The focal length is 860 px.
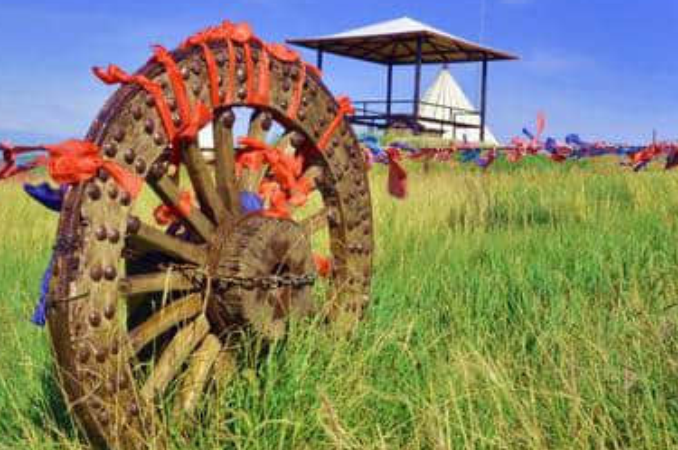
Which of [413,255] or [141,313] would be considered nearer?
[141,313]

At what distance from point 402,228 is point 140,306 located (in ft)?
14.9

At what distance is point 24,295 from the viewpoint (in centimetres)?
511

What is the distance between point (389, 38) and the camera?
2323 cm

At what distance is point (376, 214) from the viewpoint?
814 cm

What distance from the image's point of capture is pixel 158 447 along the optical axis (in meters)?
2.57

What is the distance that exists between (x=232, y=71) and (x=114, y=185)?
680 millimetres

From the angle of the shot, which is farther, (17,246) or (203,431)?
(17,246)

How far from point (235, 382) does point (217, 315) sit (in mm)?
246

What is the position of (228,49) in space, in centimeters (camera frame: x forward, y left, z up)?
(295, 38, 60)

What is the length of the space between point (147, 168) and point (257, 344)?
745 millimetres

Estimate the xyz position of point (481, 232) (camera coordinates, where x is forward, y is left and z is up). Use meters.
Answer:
(7.15, -1.19, -0.06)

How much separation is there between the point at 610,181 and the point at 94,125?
930 centimetres

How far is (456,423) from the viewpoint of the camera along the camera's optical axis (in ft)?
9.08

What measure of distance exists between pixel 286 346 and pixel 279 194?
1.88ft

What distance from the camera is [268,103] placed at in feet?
10.3

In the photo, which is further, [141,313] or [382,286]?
[382,286]

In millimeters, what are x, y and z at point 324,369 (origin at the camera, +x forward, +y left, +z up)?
(3067, 50, -508)

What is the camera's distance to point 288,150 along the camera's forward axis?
3.59 meters

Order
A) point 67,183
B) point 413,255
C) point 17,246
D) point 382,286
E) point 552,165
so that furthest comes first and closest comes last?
point 552,165 > point 17,246 > point 413,255 > point 382,286 > point 67,183

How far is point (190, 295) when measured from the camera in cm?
286

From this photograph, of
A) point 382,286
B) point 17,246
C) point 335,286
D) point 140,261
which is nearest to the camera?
point 140,261

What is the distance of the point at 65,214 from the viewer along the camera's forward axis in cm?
240
